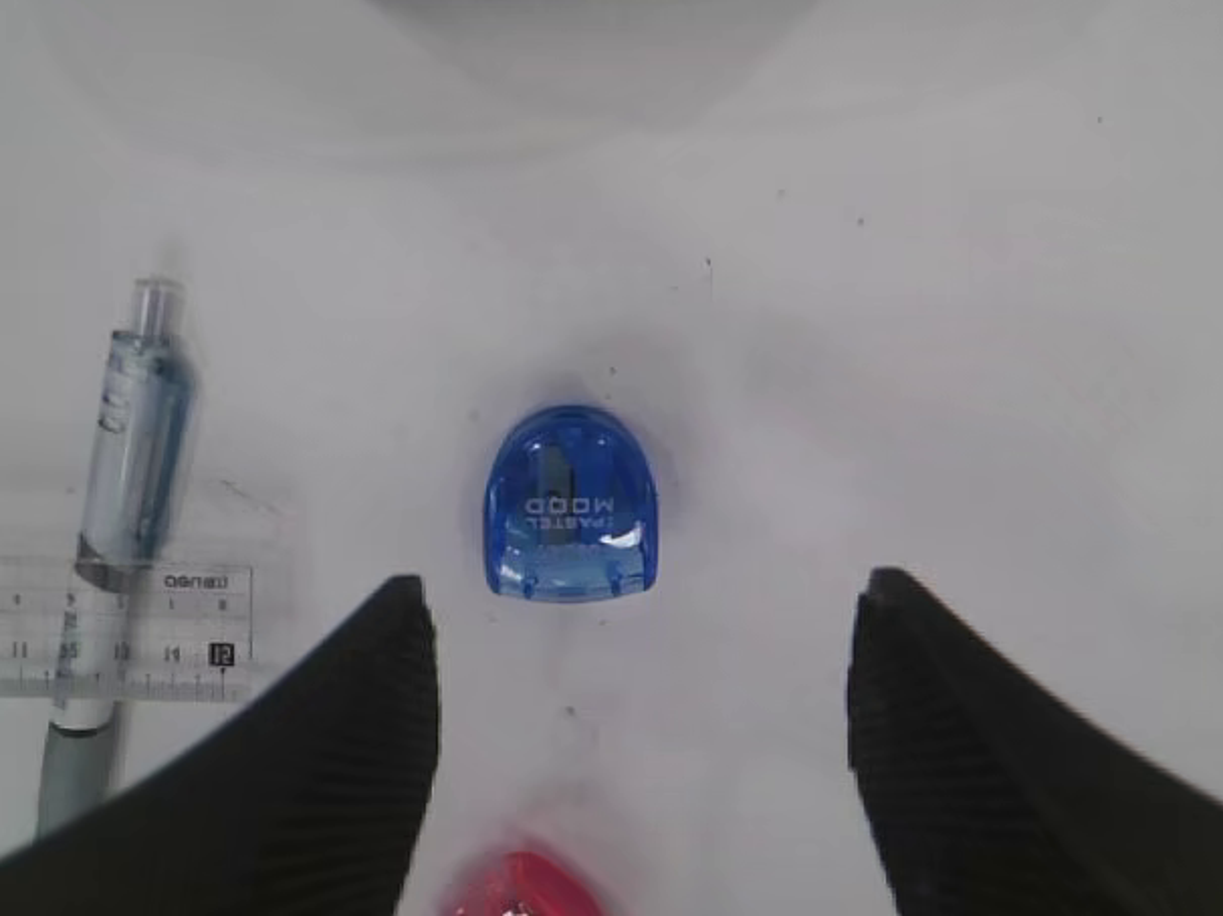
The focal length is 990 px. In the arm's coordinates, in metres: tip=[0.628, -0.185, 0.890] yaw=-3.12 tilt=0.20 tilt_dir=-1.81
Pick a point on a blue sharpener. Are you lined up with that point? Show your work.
Blue sharpener: at (574, 507)
Going straight down, the gripper lands at: (611, 418)
Offset right in the picture ≈ -0.008 m
Offset up in the picture ≈ -0.016 m
Picture right, in the arm's axes = (cos(yaw), sin(yaw)) = (cos(-3.12), sin(-3.12)) = (-1.000, -0.022)
Picture up, in the arm's axes = (-sin(yaw), cos(yaw)) = (0.022, -1.000)
Move = offset right × picture right + offset up × picture up = -0.008 × (-1.000, -0.022) + (-0.016) × (0.022, -1.000) = (0.008, 0.016) m
Goal = tip + move = (0.628, -0.185) + (0.008, 0.016) = (0.636, -0.169) m
Length of the move = √(0.008² + 0.016²) = 0.018 m
Lined up (within 0.02 m)? 0.018 < 0.02, so yes
